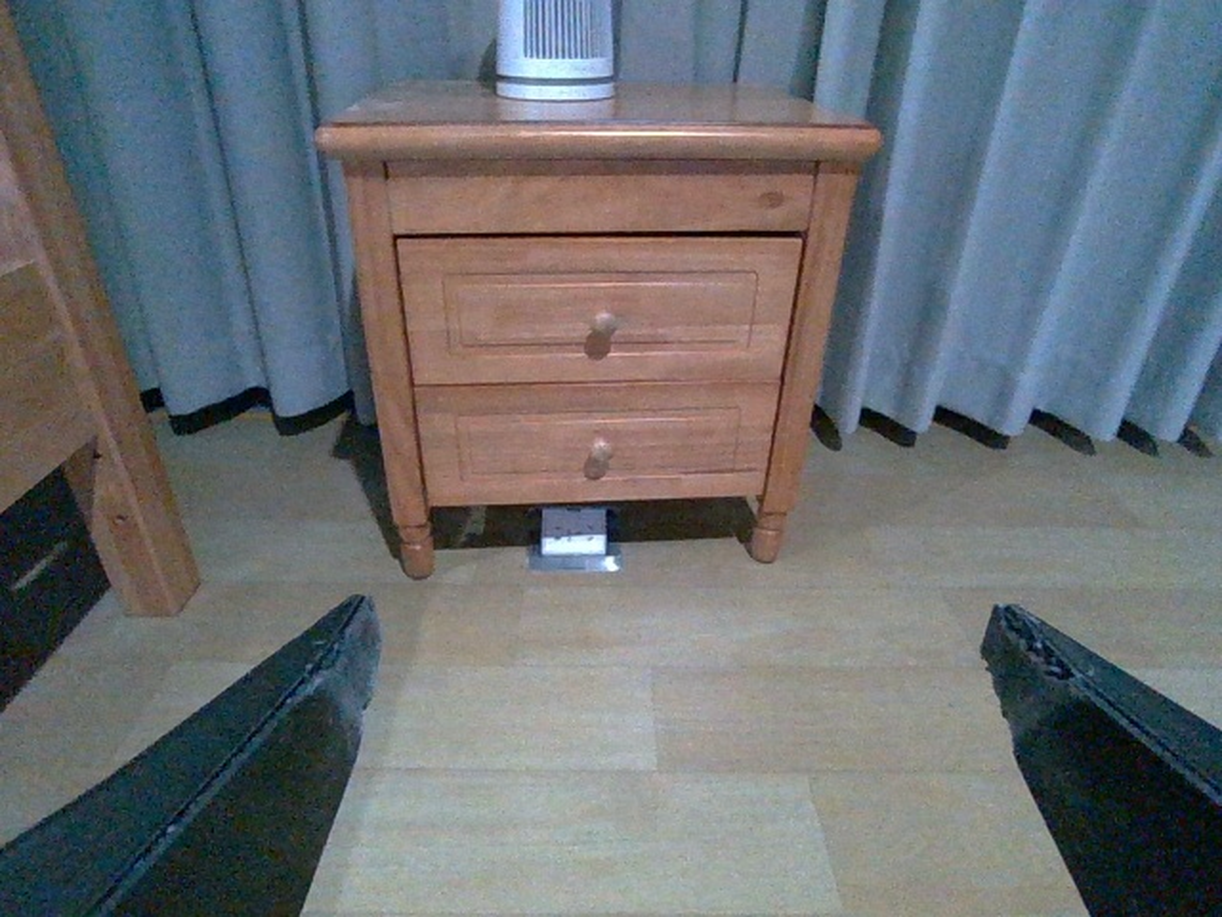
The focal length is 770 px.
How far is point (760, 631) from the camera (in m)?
0.834
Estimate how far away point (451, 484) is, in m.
0.794
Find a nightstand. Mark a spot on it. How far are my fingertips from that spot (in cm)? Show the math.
Where the fingertips would meet: pixel (677, 630), depth ≈ 10.2 cm
Nightstand: pixel (596, 277), depth ≈ 70.6 cm
Forward = object depth − fingertip depth = 70.6 − 10.2 = 60.4 cm
Right of the fingertips ≈ -2.2 cm
Down from the fingertips ≈ -19.9 cm
Distance = √(forward² + right² + down²) = √(60.4² + (-2.2)² + (-19.9)²) = 63.6 cm
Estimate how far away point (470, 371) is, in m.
0.737
